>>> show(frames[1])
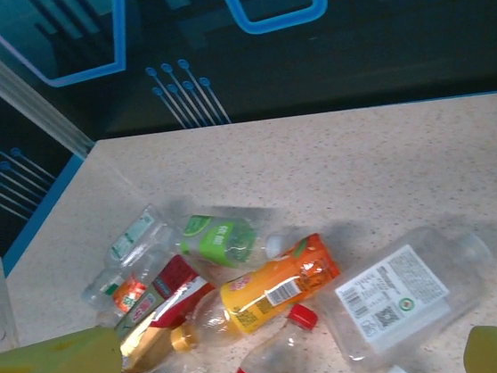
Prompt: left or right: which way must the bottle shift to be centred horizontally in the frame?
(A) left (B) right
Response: A

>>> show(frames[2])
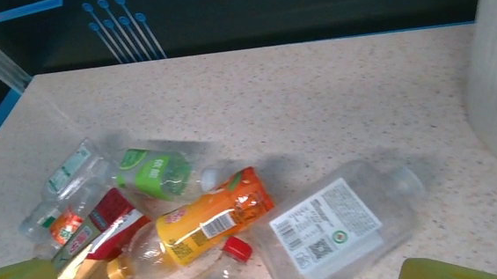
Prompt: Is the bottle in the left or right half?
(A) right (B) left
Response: A

